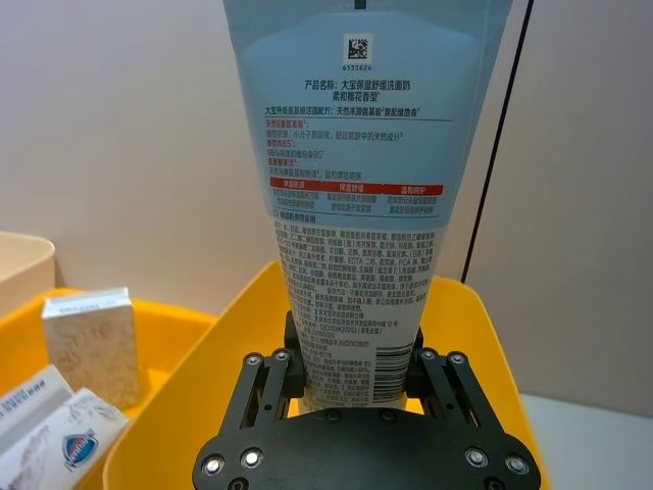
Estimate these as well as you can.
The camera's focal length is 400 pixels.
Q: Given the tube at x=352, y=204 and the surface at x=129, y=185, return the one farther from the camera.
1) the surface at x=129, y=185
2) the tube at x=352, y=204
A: 1
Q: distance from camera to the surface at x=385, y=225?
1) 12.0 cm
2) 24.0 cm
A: 1
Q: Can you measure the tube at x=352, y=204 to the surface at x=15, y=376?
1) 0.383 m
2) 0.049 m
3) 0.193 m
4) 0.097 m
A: 1
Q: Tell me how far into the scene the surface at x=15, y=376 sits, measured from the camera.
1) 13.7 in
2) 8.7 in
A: 1
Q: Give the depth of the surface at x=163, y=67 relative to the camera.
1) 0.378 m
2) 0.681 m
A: 1
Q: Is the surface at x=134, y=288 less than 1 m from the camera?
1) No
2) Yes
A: 2
